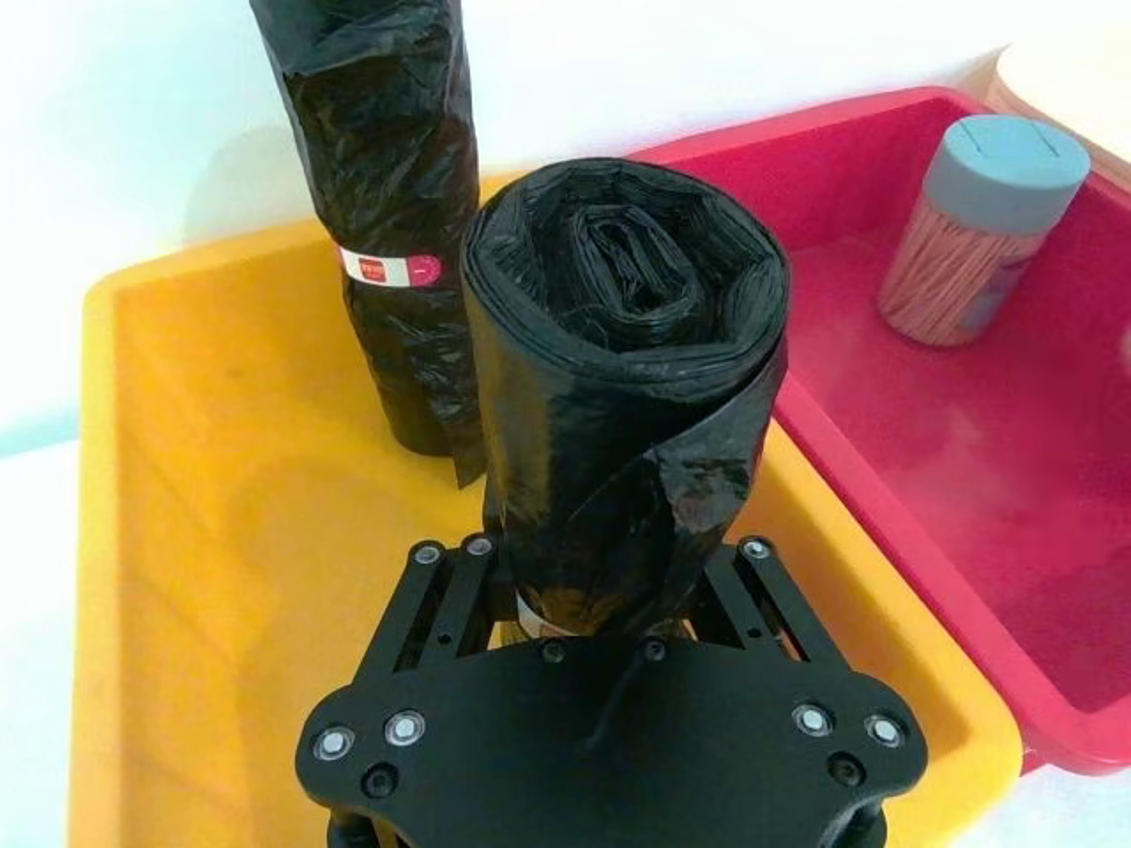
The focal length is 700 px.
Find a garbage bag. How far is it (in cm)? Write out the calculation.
Pixel: (626, 292)
Endpoints: (482, 400), (777, 389)
Size in pixels = sqrt((777 - 482)^2 + (400 - 389)^2) = 295 px
Real size: about 4.2 cm
Depth = focal length * real size / size in pixels = 700 * 4.2 / 295 = 10.0 cm
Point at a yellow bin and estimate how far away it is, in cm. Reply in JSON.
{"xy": [257, 507], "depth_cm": 25.7}
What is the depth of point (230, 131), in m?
0.240
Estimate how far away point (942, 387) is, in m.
0.298
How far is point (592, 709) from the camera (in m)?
0.103
